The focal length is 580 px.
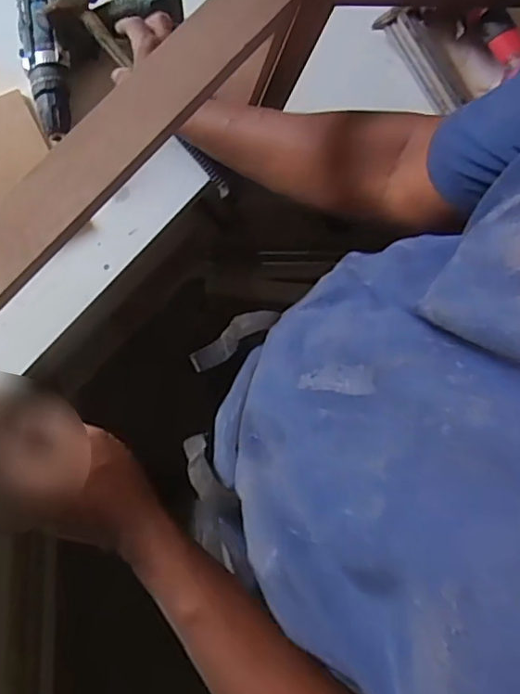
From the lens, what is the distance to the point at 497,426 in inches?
10.52

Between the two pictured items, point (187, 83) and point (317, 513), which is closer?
point (317, 513)

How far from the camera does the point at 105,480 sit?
1.390 ft

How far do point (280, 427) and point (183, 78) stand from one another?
247 mm

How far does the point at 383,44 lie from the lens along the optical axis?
0.756 metres

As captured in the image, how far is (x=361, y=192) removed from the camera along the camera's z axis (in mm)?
457

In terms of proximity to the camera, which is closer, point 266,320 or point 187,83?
point 187,83

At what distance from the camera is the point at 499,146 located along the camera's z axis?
0.345 metres

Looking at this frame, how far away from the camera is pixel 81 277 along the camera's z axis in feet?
2.055

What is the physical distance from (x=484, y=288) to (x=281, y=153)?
0.263 meters

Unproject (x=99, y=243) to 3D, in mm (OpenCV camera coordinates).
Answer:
(-187, -121, 637)

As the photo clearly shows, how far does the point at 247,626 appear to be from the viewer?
404 mm

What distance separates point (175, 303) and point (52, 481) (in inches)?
40.06

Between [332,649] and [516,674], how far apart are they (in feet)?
0.506

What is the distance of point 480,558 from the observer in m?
0.246

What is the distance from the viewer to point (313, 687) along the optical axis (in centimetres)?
39.2

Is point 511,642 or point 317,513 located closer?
point 511,642

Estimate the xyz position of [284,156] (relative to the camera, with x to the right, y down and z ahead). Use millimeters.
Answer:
(18, -168, 497)

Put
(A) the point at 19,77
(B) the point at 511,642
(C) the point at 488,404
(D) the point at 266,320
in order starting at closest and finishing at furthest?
(B) the point at 511,642 → (C) the point at 488,404 → (D) the point at 266,320 → (A) the point at 19,77

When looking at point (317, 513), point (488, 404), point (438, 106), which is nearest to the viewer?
point (488, 404)

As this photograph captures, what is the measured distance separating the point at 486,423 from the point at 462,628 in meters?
0.075

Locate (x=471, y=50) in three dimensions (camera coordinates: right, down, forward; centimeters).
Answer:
(26.3, -38.6, 76.2)

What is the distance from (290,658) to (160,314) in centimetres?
107.3
